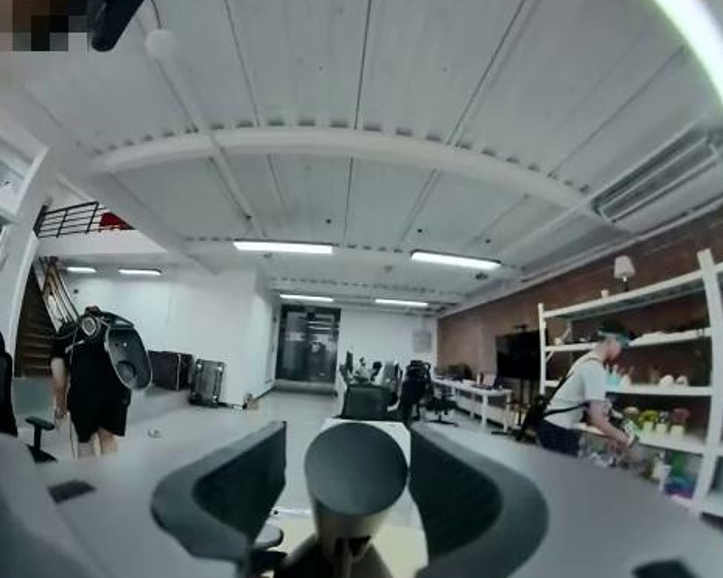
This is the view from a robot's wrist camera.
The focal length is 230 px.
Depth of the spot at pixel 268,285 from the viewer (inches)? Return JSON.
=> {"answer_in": 188.1}
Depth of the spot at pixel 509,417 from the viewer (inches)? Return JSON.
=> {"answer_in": 122.0}
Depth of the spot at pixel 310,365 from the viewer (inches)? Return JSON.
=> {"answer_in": 181.9}
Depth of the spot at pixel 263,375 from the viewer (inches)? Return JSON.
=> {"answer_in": 181.4}
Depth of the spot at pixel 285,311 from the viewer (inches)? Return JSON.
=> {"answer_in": 189.9}
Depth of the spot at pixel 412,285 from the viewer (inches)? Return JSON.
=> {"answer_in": 188.2}
